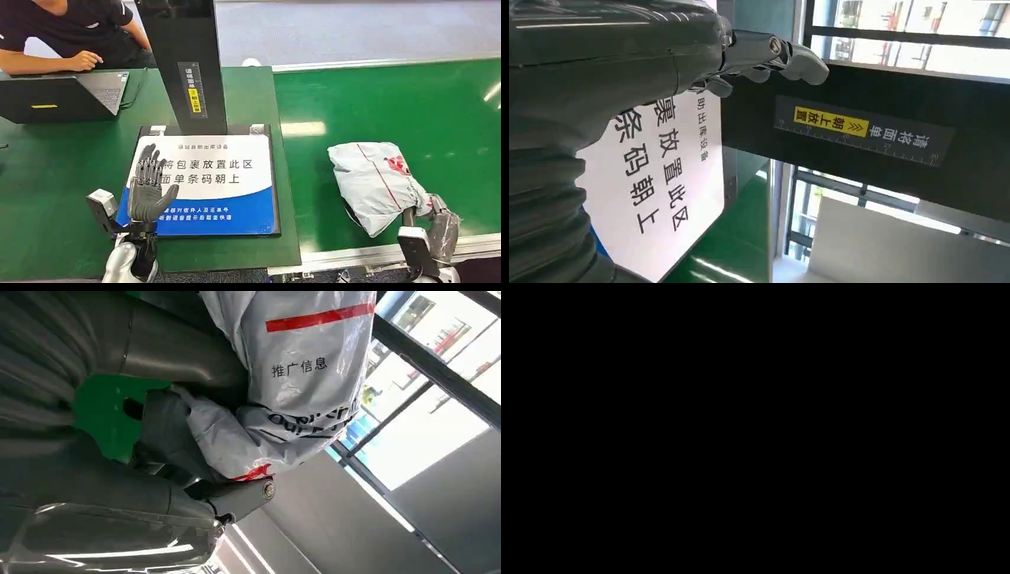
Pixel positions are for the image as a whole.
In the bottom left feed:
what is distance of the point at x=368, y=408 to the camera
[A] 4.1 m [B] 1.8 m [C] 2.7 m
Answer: C
